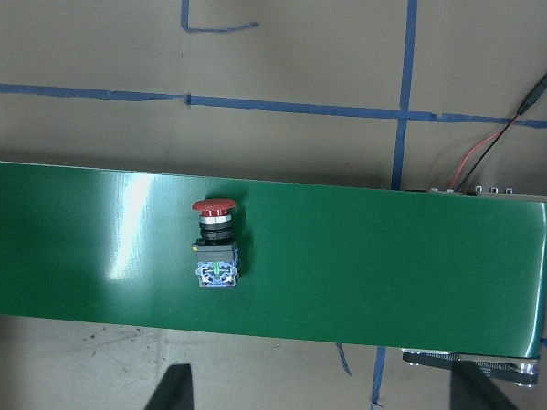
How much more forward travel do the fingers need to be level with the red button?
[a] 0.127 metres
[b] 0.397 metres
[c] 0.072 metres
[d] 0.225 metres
d

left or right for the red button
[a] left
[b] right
a

